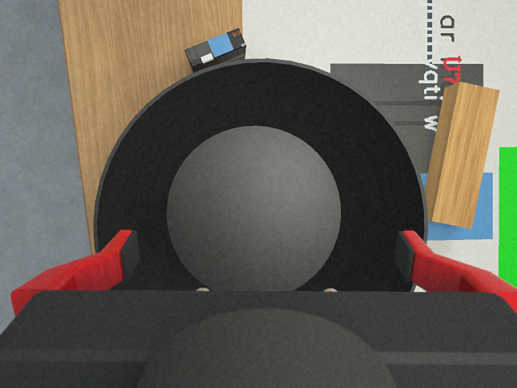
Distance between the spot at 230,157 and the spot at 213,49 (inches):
3.4 inches
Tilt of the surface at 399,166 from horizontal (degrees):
84 deg
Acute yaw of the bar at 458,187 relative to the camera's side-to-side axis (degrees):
79 deg
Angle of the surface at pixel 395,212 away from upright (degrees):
10 deg
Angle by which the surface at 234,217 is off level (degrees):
0 deg
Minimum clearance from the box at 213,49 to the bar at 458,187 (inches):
6.5 inches
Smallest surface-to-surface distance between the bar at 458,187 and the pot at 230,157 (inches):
2.2 inches
